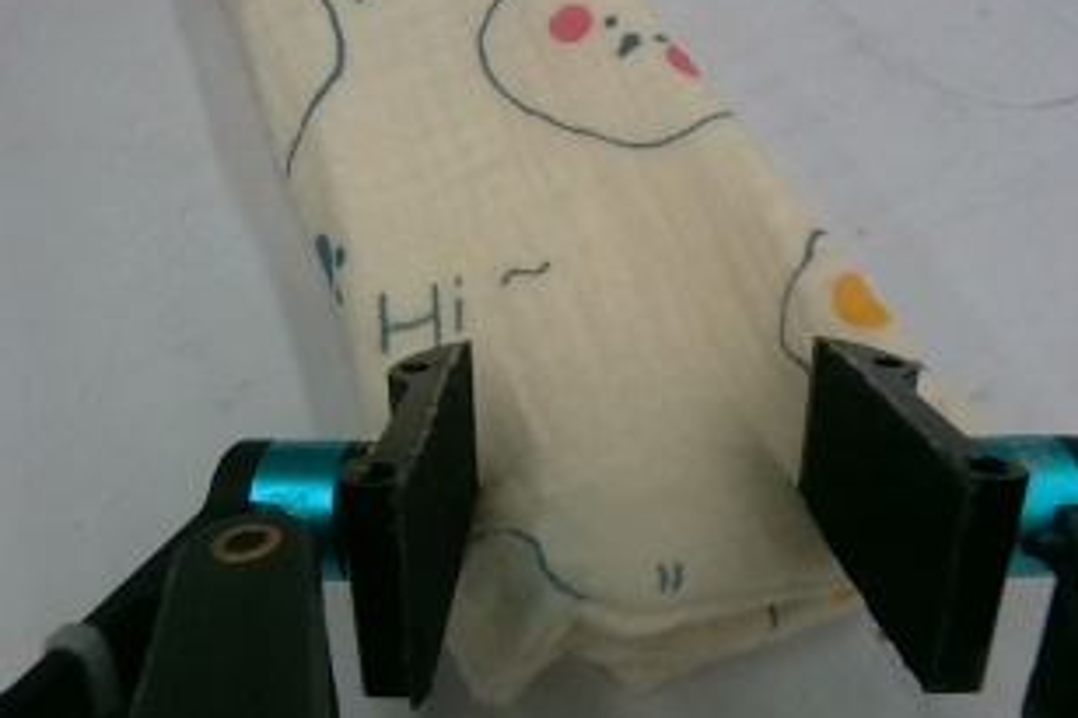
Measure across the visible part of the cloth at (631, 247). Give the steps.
Actual size ~ 7.8 cm
Endpoints: (350, 348), (789, 192)
Size in pixels = sqrt((789 - 350)**2 + (348 - 192)**2) = 466 px
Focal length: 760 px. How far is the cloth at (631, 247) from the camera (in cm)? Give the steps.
Depth = focal length * actual size / size in pixels = 760 * 7.8 / 466 = 12.7 cm
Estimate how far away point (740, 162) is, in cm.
13.4
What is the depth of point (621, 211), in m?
0.13
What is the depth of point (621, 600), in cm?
9.0
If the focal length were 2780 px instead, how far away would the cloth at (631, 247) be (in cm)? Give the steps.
Depth = focal length * actual size / size in pixels = 2780 * 7.8 / 466 = 46.5 cm
